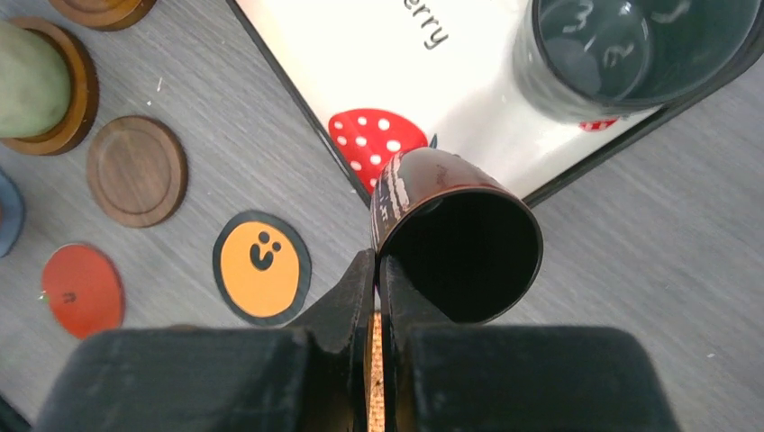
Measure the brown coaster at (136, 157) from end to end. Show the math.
Physical span ≈ 8.8 cm
Opposite edges: (137, 116), (137, 227)
Span in the image = 227 - 116 = 111 px
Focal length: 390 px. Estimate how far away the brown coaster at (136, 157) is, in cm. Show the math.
Depth = focal length · physical span / span in the image = 390 · 8.8 / 111 = 30.9 cm
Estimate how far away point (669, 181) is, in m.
0.251
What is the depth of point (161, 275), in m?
0.323
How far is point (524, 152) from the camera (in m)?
0.260
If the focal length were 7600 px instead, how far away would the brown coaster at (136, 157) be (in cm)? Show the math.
Depth = focal length · physical span / span in the image = 7600 · 8.8 / 111 = 602.5 cm
